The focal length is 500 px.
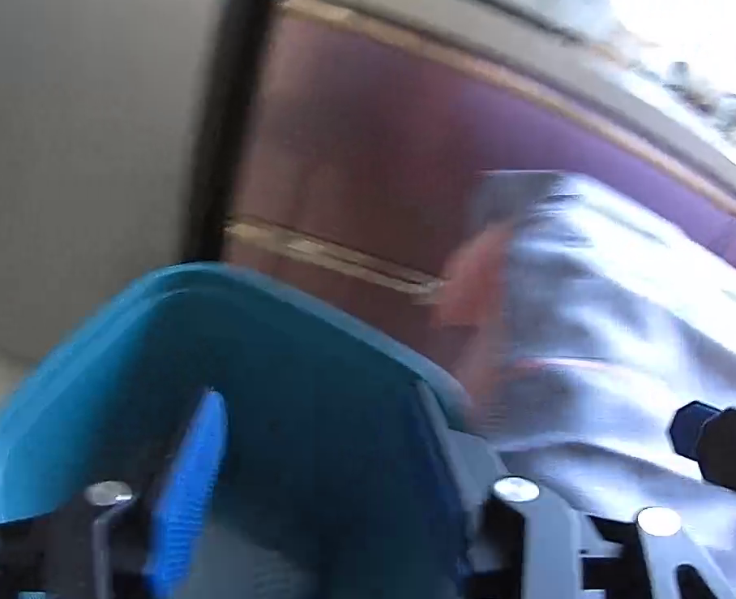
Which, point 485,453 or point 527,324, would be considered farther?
point 527,324

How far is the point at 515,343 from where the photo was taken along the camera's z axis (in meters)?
0.230

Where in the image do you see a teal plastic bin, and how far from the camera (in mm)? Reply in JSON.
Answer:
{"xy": [306, 395], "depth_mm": 239}

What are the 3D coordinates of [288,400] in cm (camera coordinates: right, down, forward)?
(-3.9, 5.0, 24.2)

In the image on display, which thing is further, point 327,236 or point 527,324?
point 327,236

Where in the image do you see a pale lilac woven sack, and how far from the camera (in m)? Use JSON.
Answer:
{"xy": [671, 330], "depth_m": 0.228}

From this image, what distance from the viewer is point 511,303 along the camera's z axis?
0.253 m

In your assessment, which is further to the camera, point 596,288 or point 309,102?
point 309,102

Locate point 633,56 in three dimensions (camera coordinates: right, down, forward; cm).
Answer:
(49.5, -42.4, 73.3)

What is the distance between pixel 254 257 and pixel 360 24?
0.342 metres

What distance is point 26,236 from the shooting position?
0.538 m

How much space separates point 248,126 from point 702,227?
0.636 m

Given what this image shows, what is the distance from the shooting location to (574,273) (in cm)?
24.6

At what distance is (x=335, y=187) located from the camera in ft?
1.972

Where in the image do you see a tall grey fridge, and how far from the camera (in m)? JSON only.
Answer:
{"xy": [23, 30], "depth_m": 0.366}

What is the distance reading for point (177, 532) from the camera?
2.94 inches

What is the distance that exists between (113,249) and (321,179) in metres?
0.274

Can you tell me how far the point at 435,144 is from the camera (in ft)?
1.822

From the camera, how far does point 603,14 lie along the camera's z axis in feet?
1.976

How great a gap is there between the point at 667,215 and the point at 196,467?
68.4cm
